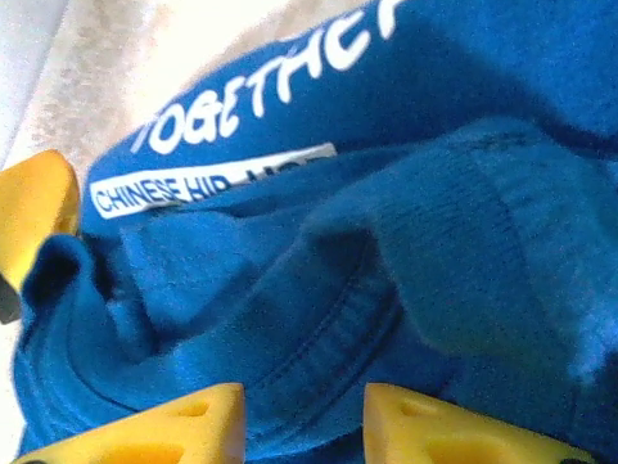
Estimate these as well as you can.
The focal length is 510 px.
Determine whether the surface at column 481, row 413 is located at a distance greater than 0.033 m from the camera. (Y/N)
Y
